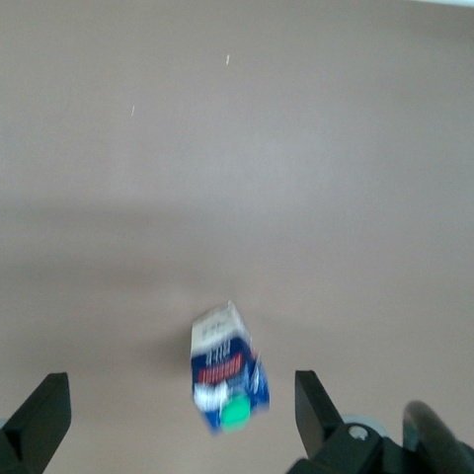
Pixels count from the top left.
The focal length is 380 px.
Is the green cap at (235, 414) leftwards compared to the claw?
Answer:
Nope
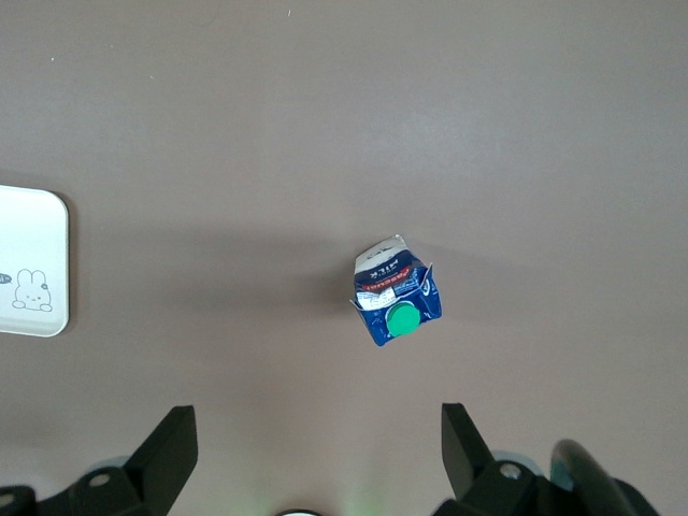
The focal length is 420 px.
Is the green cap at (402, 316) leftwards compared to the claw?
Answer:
Nope
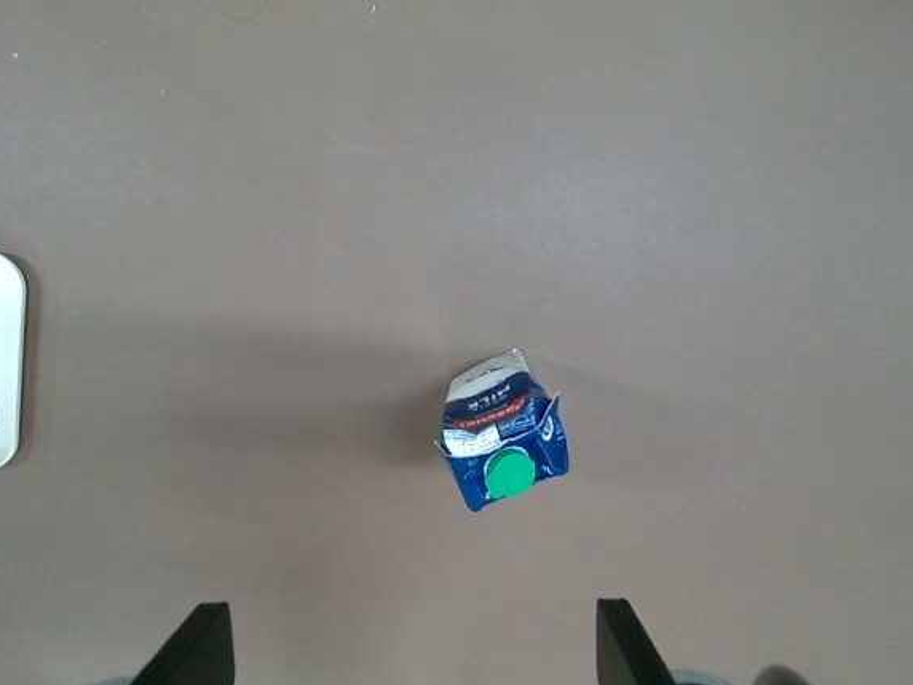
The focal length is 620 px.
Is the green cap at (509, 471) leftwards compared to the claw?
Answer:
Nope
